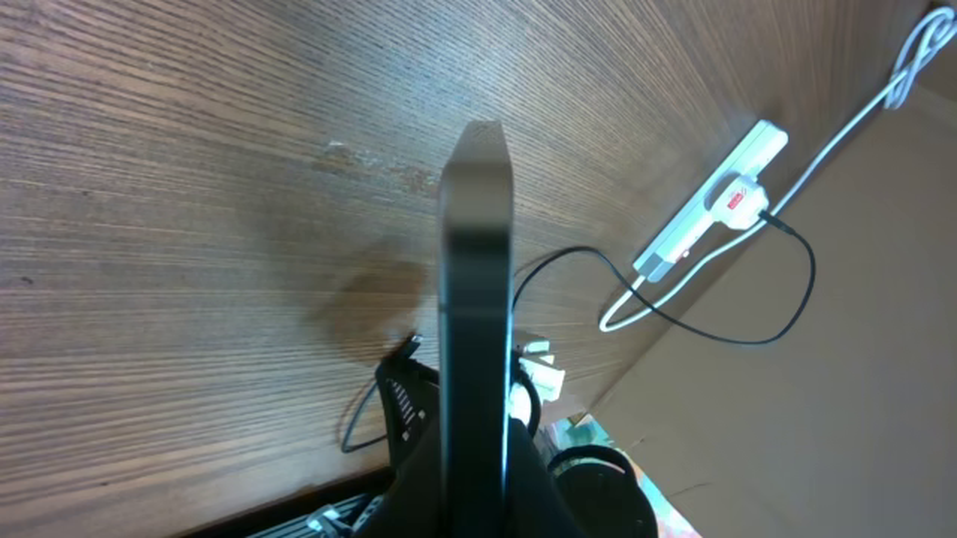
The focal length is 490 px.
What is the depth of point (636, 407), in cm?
98.5
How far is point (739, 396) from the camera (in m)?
0.87
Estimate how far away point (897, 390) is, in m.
0.73
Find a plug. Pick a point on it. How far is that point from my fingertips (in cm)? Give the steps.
Where the fingertips would meet: at (474, 442), depth ≈ 9.5 cm
Plug: at (736, 208), depth ≈ 48.9 cm
Forward = object depth - fingertip depth = 48.9 - 9.5 = 39.4 cm
Right of the fingertips ≈ 26.2 cm
Down from the fingertips ≈ -9.7 cm
Straight-line distance = √(forward² + right² + down²) = √(39.4² + 26.2² + (-9.7)²) = 48.3 cm
